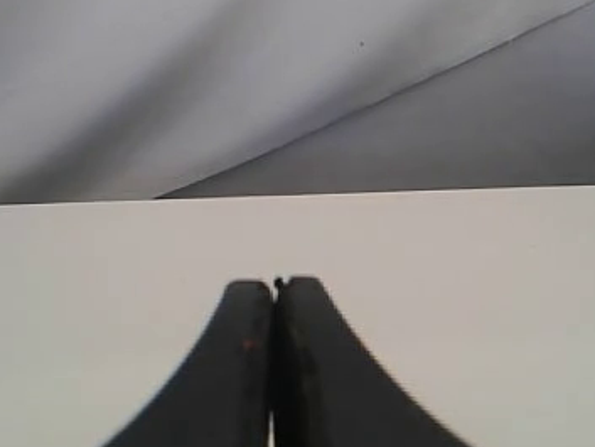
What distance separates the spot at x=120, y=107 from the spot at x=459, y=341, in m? Approximately 0.530 m.
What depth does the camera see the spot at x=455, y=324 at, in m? Approximately 0.537 m.
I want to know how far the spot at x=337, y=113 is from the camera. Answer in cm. Approximately 95.3 cm.
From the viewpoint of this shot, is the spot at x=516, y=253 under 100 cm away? Yep.
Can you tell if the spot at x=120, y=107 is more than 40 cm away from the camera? Yep.
